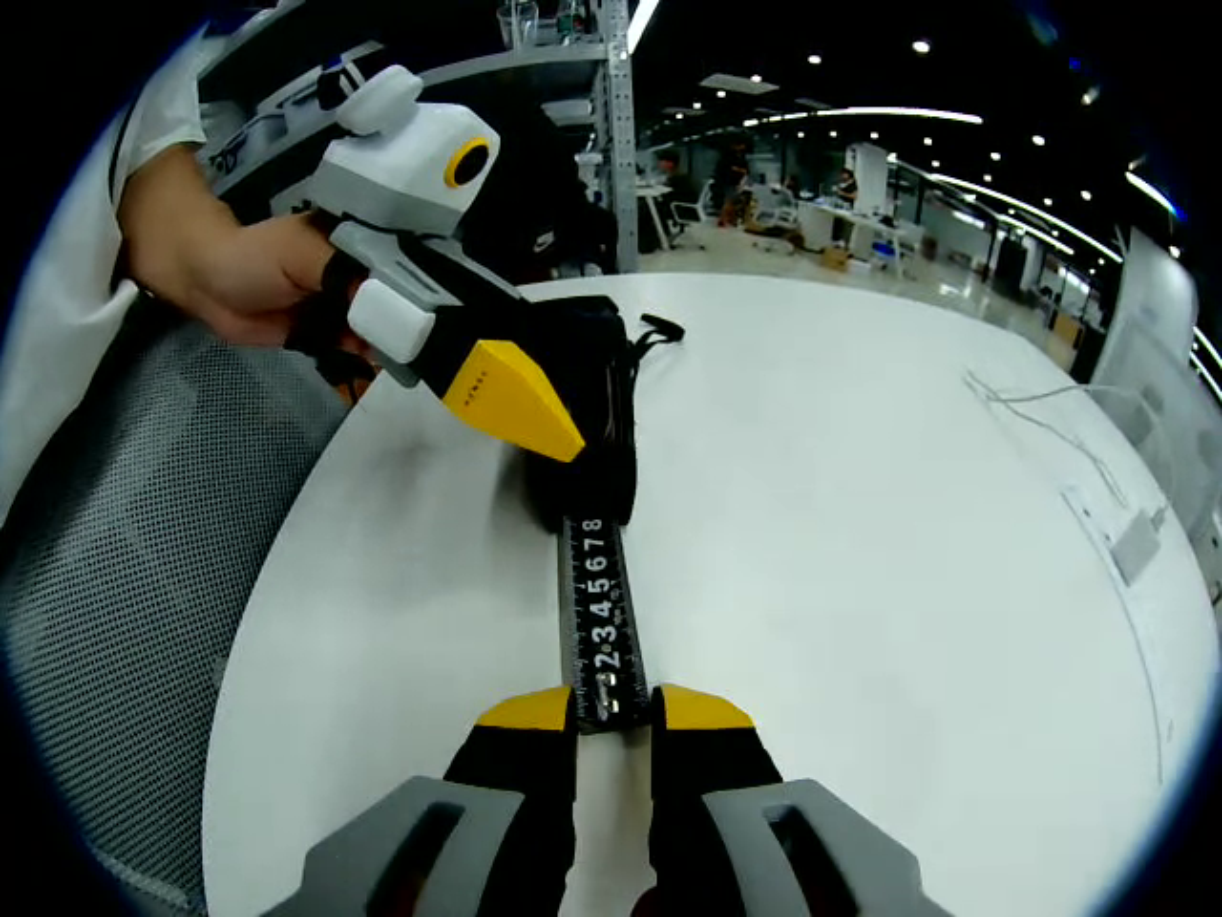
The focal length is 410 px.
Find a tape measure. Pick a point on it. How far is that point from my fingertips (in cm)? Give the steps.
Where the fingertips would meet: at (627, 669), depth ≈ 12.5 cm
Tape measure: at (600, 650), depth ≈ 11.9 cm
Ahead = object depth - fingertip depth = 11.9 - 12.5 = -0.6 cm
Right of the fingertips ≈ -0.9 cm
Down from the fingertips ≈ -1.0 cm
Total distance = √(ahead² + right² + down²) = √((-0.6)² + (-0.9)² + (-1.0)²) = 1.5 cm
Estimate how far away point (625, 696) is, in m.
0.11
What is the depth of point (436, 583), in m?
0.17
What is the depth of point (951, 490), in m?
0.18
